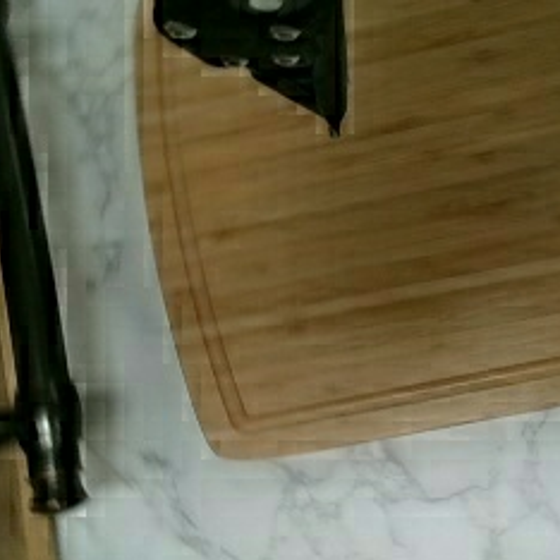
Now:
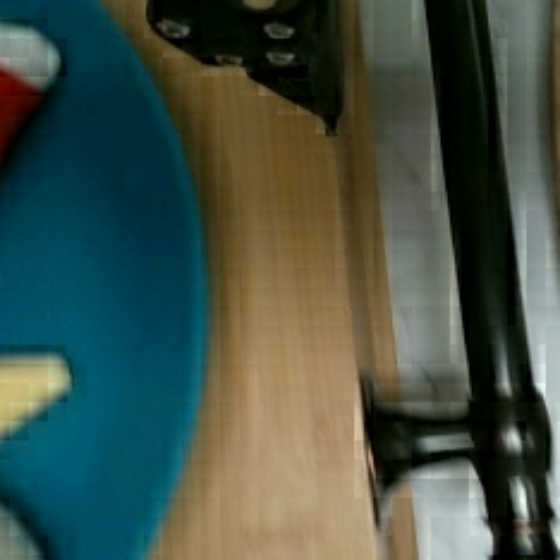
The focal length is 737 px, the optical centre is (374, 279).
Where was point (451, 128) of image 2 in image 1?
[3, 203]
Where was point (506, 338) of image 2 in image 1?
[41, 351]
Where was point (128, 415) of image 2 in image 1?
out of view
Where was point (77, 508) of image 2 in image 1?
out of view
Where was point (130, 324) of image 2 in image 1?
out of view
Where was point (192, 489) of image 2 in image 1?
out of view
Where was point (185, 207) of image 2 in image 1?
out of view
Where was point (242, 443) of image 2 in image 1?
out of view
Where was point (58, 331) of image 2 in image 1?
out of view
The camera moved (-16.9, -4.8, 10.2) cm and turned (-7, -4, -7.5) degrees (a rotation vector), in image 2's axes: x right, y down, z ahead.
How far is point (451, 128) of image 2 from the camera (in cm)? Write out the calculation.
Same point in image 1: (3, 203)
Lens distortion: small
With the camera's turn undone = (3, 203) rotated by (7, 4, 7.5) degrees = (76, 70)
Shift in x = 76 − 451 = -375 px
Pixels from centre = 76 − 374 = -298 px
Depth = (focal length × move right − pixels from centre × move ahead) / shift = (737 × (-16.9) − (-298) × 10.2) / (-375) = (-12455.3 − (-3039.6)) / (-375) = -9415.7 / (-375) = 25.1 cm
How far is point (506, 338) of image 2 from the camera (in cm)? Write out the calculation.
Same point in image 1: (41, 351)
Lens distortion: small
With the camera's turn undone = (41, 351) rotated by (7, 4, 7.5) degrees = (101, 221)
Shift in x = 101 − 506 = -405 px
Pixels from centre = 101 − 374 = -273 px
Depth = (focal length × move right − pixels from centre × move ahead) / shift = (737 × (-16.9) − (-273) × 10.2) / (-405) = (-12455.3 − (-2784.6)) / (-405) = -9670.7 / (-405) = 23.9 cm
